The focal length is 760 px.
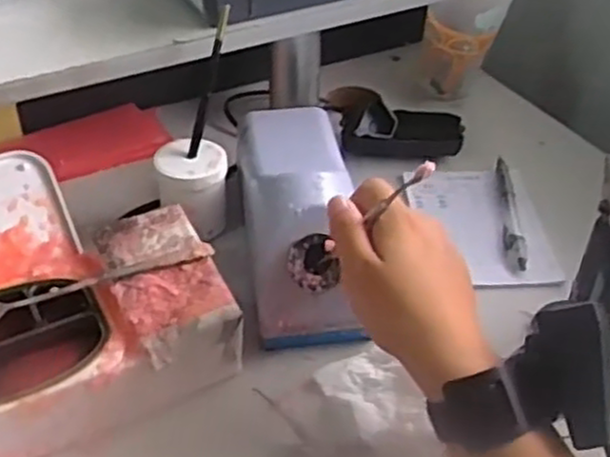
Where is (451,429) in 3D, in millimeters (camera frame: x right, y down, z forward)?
(75, 103, 389)

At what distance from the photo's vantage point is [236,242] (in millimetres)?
603

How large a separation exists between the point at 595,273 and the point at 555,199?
217 mm

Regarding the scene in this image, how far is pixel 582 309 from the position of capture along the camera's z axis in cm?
36.9

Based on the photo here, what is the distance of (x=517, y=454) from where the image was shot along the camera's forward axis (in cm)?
36.2

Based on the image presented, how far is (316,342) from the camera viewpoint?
1.707 ft

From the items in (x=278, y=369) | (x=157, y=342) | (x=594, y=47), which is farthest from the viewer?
(x=594, y=47)

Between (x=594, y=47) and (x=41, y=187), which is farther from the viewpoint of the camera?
(x=594, y=47)

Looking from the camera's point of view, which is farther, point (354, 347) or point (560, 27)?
point (560, 27)

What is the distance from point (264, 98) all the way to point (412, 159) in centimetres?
17.0

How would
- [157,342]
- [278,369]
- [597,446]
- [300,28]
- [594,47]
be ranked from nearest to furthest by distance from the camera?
1. [597,446]
2. [157,342]
3. [278,369]
4. [300,28]
5. [594,47]

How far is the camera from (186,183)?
566 millimetres

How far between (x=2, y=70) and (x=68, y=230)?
0.123m

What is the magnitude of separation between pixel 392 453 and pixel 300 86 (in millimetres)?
373

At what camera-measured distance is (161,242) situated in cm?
50.3

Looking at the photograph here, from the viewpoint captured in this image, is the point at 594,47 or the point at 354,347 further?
the point at 594,47

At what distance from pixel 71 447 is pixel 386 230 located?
0.232 m

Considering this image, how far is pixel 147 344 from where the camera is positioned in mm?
452

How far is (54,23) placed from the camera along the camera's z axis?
0.582m

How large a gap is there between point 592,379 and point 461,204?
284 millimetres

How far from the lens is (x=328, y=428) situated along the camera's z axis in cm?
46.2

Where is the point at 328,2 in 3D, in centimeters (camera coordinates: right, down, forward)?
(1.9, -18.1, 60.6)

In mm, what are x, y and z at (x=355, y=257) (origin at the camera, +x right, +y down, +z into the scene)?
(27, 16, 401)
